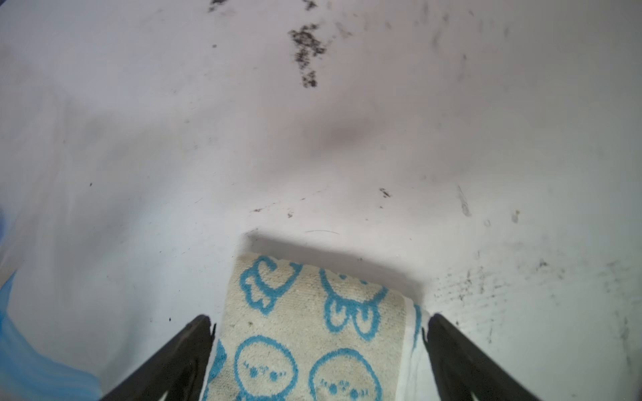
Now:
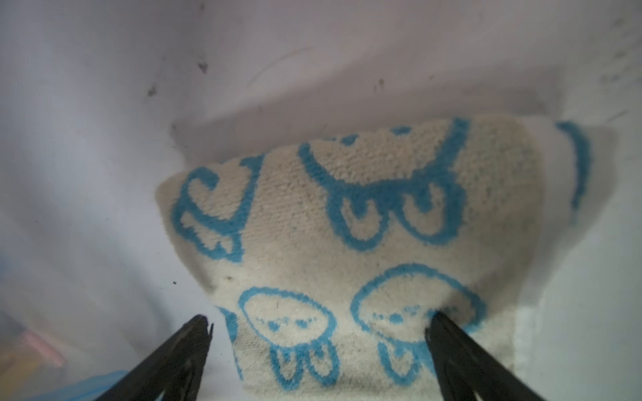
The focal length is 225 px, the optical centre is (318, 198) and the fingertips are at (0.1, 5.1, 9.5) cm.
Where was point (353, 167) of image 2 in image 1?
[342, 289]
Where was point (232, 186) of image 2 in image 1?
[283, 274]
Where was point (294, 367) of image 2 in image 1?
out of view
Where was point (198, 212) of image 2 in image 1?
[259, 278]
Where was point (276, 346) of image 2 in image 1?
[244, 392]
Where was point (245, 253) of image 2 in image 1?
[273, 310]
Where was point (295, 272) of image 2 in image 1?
[293, 332]
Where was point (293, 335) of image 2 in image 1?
[262, 385]
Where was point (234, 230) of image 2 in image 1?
[274, 296]
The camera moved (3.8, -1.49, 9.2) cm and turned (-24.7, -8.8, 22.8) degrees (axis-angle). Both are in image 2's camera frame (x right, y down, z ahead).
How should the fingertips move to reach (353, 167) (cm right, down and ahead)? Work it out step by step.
Same point in image 1: (342, 289)
Lens distortion: small, but non-square pixels can throw off triangulation
Depth by eye ≈ 7.3 cm
Right of the camera = (x - centre x) × depth / focal length = (353 - 318) × 7.3 / 225 = 1.1 cm
Down from the camera = (y - centre y) × depth / focal length = (167 - 198) × 7.3 / 225 = -1.0 cm
From the fingertips = (right, down, depth) - fingertips = (1.1, -1.0, 7.3) - (0.1, 5.1, 9.5) = (1.0, -6.1, -2.2) cm
Between the fingers? no
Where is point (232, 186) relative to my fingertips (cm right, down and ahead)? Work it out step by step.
Same point in image 1: (283, 274)
Lens distortion: small
Without the rotation = (283, 274) rotated by (24.7, 8.8, -22.8) degrees = (330, 177)
Disparity in x = 330 - 232 = 98 px
Pixels from centre = 330 - 318 = 12 px
Depth = (focal length × move right - pixels from centre × move ahead) / disparity = (225 × 3.8 - 12 × 9.2) / 98 = (855 - 110.4) / 98 = 744.6 / 98 = 7.6 cm
Right of the camera = (x - centre x) × depth / focal length = (232 - 318) × 7.6 / 225 = -2.9 cm
Down from the camera = (y - centre y) × depth / focal length = (186 - 198) × 7.6 / 225 = -0.4 cm
From the fingertips = (right, down, depth) - fingertips = (-2.9, -0.4, 7.6) - (0.1, 5.1, 9.5) = (-3.0, -5.5, -1.9) cm
Between the fingers? no
